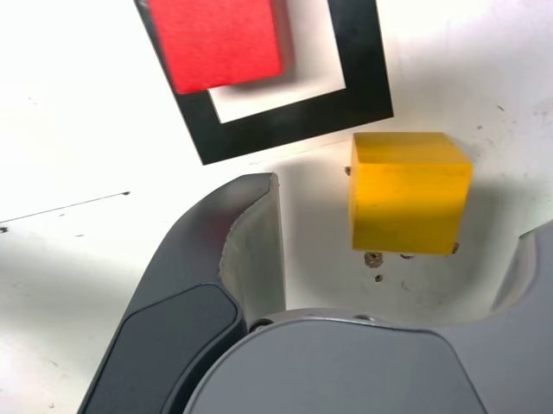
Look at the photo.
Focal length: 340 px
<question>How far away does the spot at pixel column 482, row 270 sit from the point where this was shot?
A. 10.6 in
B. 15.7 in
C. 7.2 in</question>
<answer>C</answer>
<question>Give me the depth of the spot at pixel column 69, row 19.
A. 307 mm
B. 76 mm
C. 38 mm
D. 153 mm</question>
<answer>D</answer>
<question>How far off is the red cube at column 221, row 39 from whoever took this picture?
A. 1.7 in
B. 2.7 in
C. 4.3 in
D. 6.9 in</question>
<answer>C</answer>
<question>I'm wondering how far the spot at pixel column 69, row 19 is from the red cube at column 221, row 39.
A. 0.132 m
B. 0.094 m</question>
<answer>B</answer>
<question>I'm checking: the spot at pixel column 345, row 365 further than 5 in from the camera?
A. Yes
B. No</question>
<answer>B</answer>
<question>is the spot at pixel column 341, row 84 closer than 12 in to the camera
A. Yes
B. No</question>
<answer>A</answer>
